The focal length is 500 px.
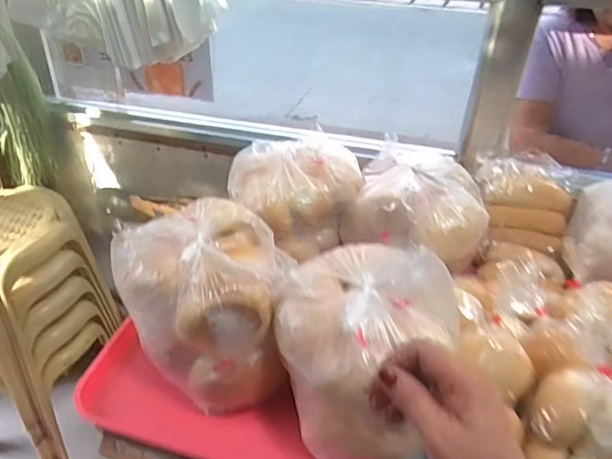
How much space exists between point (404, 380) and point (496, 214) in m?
0.568

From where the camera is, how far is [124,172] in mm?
1192

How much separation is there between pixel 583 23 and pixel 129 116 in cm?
98.3

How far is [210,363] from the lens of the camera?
1.950 feet

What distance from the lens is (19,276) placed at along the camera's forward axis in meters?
0.958

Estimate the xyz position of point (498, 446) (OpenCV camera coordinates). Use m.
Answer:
(0.117, 0.133, 0.311)

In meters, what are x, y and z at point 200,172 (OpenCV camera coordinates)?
(-0.237, -0.128, 1.104)

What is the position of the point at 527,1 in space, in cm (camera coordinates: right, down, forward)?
(33.9, -35.1, 78.3)

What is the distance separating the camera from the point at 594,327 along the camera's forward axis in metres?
0.639

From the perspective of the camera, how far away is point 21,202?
1094 millimetres

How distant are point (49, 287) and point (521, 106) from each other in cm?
110.3

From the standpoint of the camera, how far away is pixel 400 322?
1.757ft

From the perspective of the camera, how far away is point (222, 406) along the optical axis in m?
0.611

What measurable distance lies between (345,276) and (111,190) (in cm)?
85.7

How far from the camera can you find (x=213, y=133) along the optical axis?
1.107 meters

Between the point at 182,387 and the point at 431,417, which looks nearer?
the point at 431,417

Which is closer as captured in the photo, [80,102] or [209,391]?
[209,391]

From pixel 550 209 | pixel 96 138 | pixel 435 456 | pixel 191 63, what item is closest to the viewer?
pixel 435 456

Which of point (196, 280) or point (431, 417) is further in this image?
point (196, 280)

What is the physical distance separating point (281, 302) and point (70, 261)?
0.707m

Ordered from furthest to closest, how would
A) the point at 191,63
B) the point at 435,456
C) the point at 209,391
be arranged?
1. the point at 191,63
2. the point at 209,391
3. the point at 435,456

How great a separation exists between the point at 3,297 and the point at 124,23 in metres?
0.570

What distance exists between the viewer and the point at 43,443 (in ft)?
3.748
